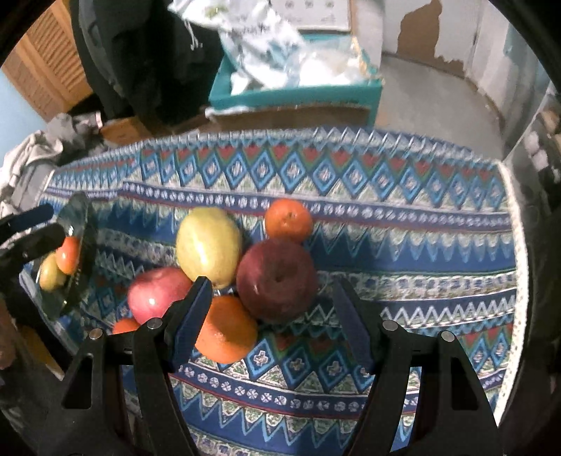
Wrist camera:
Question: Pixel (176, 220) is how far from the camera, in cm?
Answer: Its depth is about 25.8 centimeters.

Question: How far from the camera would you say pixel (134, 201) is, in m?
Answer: Roughly 0.264 meters from the viewpoint.

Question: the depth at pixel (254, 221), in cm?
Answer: The camera is 24.4 centimeters from pixel (254, 221).

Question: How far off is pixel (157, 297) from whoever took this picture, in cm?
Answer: That's 16.0 centimeters.

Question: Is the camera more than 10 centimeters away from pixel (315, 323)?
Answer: Yes.

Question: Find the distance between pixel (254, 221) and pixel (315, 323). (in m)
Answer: Around 0.128 meters.

